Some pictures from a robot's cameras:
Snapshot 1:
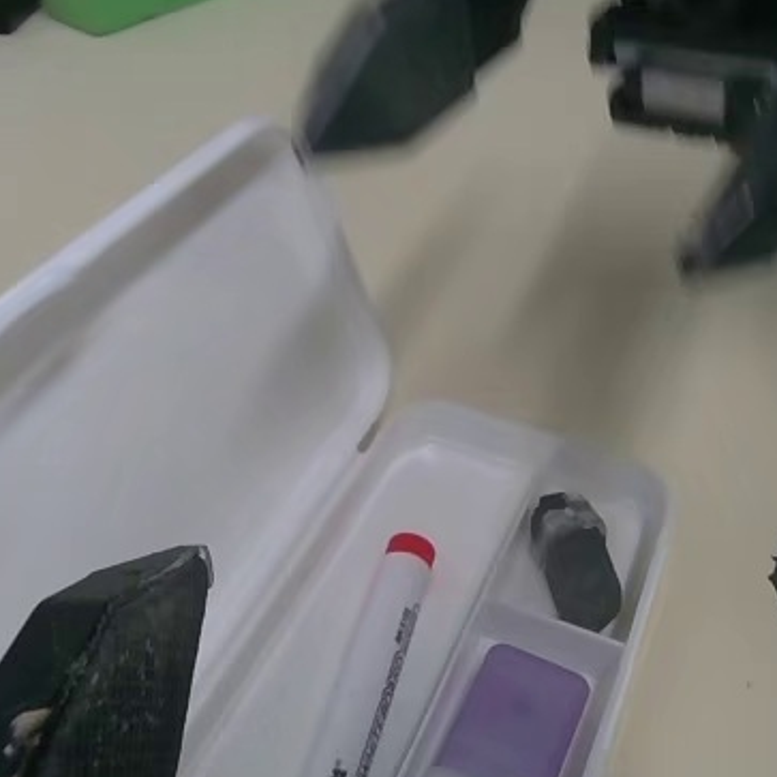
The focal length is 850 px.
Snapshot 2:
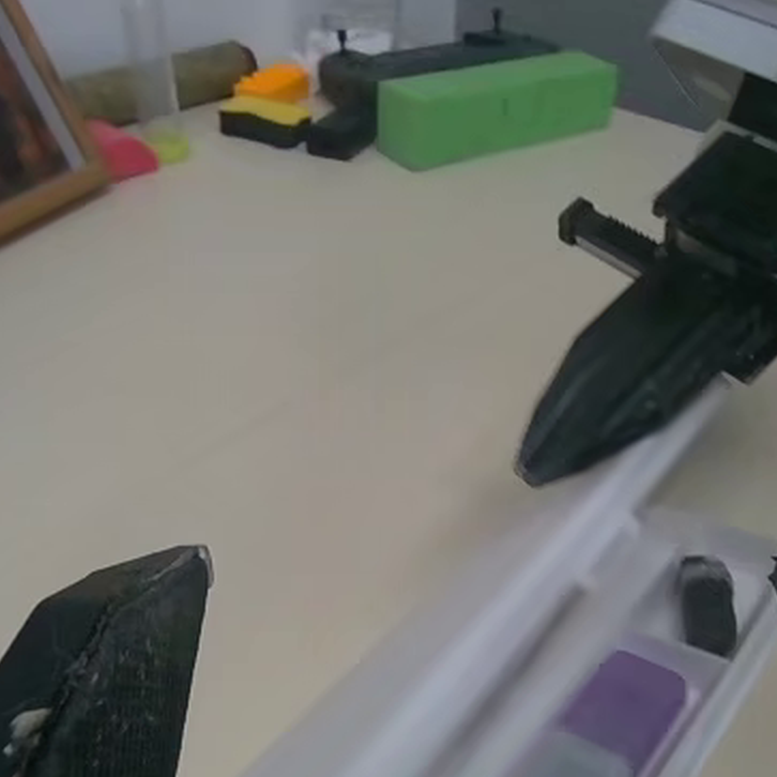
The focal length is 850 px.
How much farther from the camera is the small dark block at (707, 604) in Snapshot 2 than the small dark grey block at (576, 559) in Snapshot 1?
4.5 centimetres.
